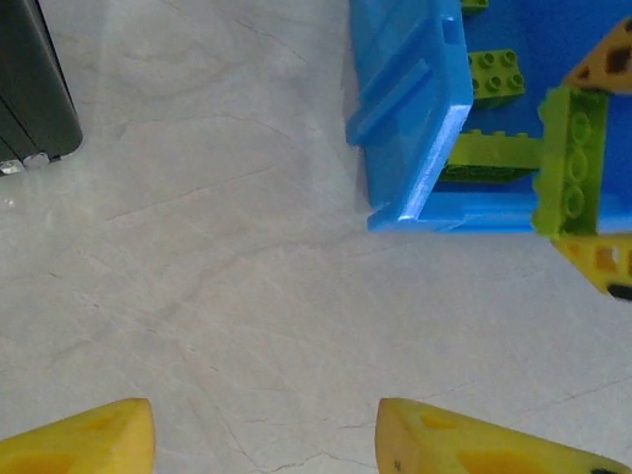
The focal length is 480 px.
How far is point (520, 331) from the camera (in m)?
0.30
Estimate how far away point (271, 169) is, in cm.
28.7
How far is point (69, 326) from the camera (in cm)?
25.0
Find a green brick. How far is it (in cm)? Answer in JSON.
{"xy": [567, 183], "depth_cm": 20.9}
